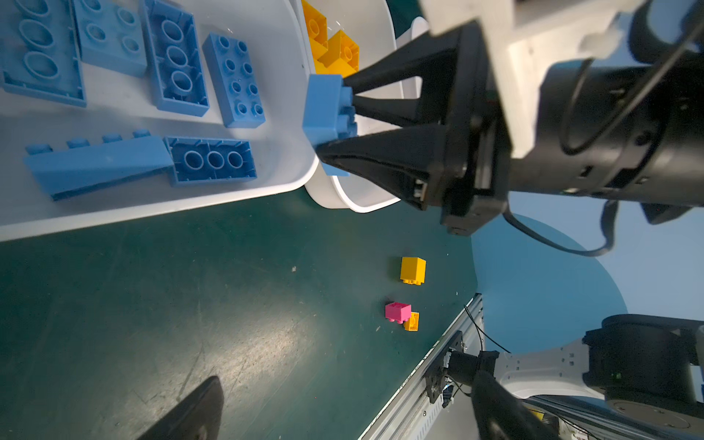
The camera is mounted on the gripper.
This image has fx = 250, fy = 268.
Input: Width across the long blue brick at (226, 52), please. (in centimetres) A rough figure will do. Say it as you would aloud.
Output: four centimetres
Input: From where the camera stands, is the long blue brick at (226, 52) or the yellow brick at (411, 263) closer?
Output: the long blue brick
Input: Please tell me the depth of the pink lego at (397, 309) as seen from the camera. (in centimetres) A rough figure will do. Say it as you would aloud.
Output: thirty-nine centimetres
